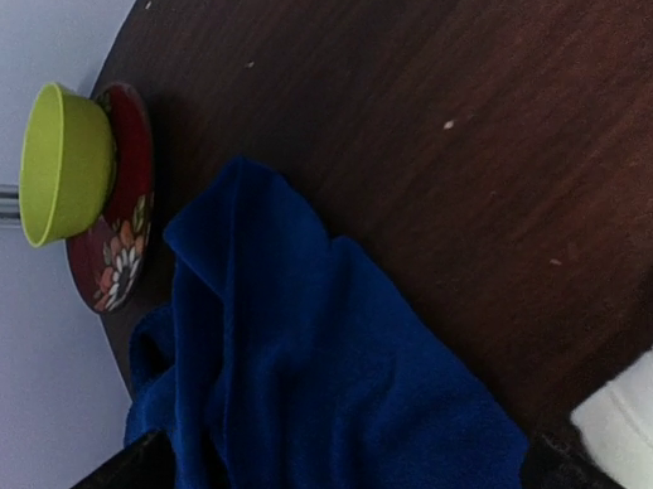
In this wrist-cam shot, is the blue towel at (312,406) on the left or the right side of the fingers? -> left
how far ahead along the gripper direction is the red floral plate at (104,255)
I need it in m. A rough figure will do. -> 0.18 m
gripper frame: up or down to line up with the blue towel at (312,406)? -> down
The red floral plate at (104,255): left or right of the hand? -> left
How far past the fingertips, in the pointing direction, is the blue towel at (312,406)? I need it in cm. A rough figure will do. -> 5 cm
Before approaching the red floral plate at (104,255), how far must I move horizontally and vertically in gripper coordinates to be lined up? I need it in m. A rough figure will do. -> 0.17 m to the left / 0.03 m down
